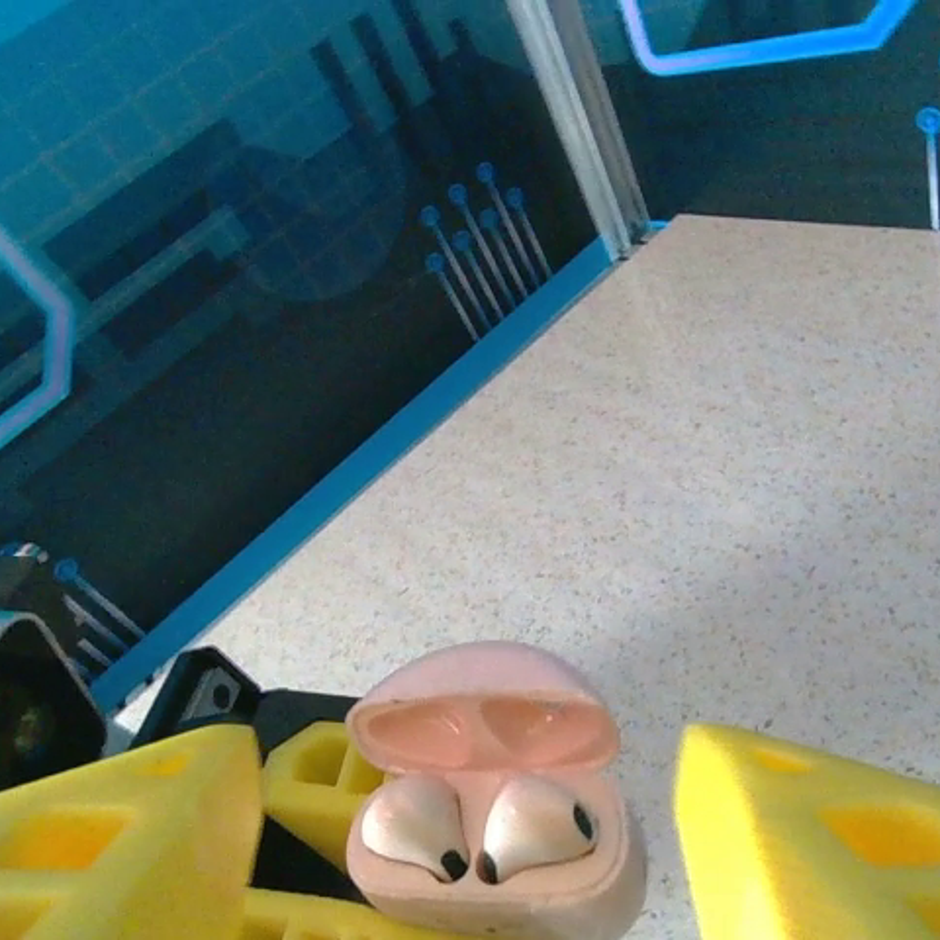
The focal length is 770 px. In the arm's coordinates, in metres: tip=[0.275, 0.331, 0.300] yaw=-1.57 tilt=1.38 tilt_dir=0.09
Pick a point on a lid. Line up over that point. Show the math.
Lid: pixel (476, 705)
Where the gripper would land: (554, 865)
Gap right in the image ~ -0.007 m
Gap up in the image ~ 0.023 m
Image right, in the arm's axes = (cos(yaw), sin(yaw)) = (cos(-1.57), sin(-1.57)) = (0.001, -1.000)
Image up, in the arm's axes = (-sin(yaw), cos(yaw)) = (1.000, 0.001)
Move = gap right * image right + gap up * image up = -0.007 * (0.001, -1.000) + 0.023 * (1.000, 0.001) = (0.023, 0.007) m
New position = tip + move = (0.275, 0.331) + (0.023, 0.007) = (0.298, 0.338) m
Distance to move = sqrt(0.023**2 + 0.007**2) = 0.024 m
Already lined up (within 0.02 m)? 0.024 >= 0.02, so no
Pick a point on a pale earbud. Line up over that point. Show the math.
Pale earbud: pixel (410, 823)
Where the gripper would land: (554, 865)
Gap right in the image ~ -0.022 m
Gap up in the image ~ 0.009 m
Image right, in the arm's axes = (cos(yaw), sin(yaw)) = (cos(-1.57), sin(-1.57)) = (0.001, -1.000)
Image up, in the arm's axes = (-sin(yaw), cos(yaw)) = (1.000, 0.001)
Move = gap right * image right + gap up * image up = -0.022 * (0.001, -1.000) + 0.009 * (1.000, 0.001) = (0.009, 0.022) m
New position = tip + move = (0.275, 0.331) + (0.009, 0.022) = (0.284, 0.353) m
Distance to move = sqrt(0.009**2 + 0.022**2) = 0.024 m
Already lined up (within 0.02 m)? 0.024 >= 0.02, so no
